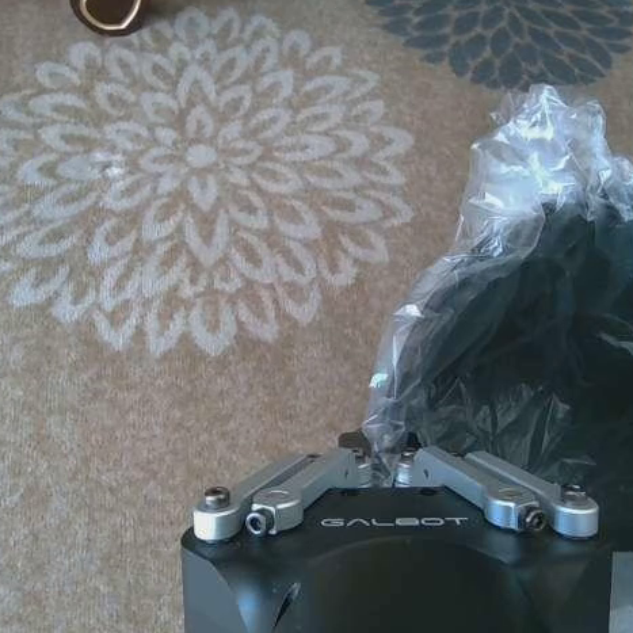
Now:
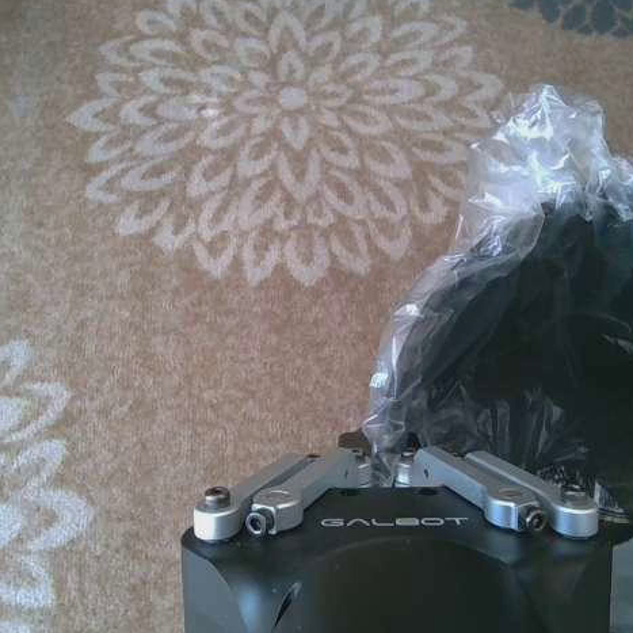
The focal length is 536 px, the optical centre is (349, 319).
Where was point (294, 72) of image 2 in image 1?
[203, 128]
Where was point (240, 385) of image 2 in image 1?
[141, 465]
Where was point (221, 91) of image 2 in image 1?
[126, 149]
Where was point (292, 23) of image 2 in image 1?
[202, 77]
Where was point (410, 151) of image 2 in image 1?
[319, 210]
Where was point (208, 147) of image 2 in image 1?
[111, 209]
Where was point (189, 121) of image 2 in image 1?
[91, 181]
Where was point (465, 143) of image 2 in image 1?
[376, 200]
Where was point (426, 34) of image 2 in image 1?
[337, 88]
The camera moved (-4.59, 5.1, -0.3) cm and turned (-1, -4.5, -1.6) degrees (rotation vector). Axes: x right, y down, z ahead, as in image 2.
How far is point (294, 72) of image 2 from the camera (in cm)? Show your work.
Match in image 1: (203, 128)
Lens distortion: small
With the camera's turn undone = (203, 128) rotated by (1, 4.5, 1.6) degrees = (252, 117)
Parallax in y = 117 - 72 = 45 px
Pixels from centre = 117 - 319 = -202 px
Depth = (focal length × move down - pixels from centre × move ahead) / parallax = (536 × 5.1 - (-202) × (-0.3)) / 45 = (2733.6 - 60.6) / 45 = 2673 / 45 = 59.4 cm
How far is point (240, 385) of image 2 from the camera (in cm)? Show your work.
Match in image 1: (141, 465)
Lens distortion: small
With the camera's turn undone = (141, 465) rotated by (1, 4.5, 1.6) degrees = (185, 446)
Parallax in y = 446 - 385 = 61 px
Pixels from centre = 446 - 319 = 127 px
Depth = (focal length × move down - pixels from centre × move ahead) / parallax = (536 × 5.1 - 127 × (-0.3)) / 61 = (2733.6 - (-38.1)) / 61 = 2771.7 / 61 = 45.4 cm
